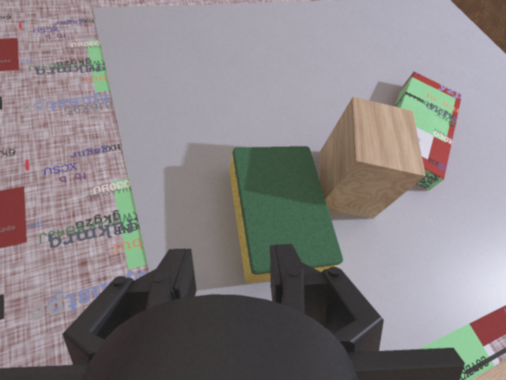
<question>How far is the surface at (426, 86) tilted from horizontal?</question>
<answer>0 degrees</answer>
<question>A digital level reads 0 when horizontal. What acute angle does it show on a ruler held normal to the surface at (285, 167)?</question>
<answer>90 degrees</answer>
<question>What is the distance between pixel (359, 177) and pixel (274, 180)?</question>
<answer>0.06m</answer>
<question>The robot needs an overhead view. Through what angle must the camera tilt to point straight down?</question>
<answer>32 degrees</answer>
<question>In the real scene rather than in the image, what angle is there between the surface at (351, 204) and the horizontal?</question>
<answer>90 degrees</answer>
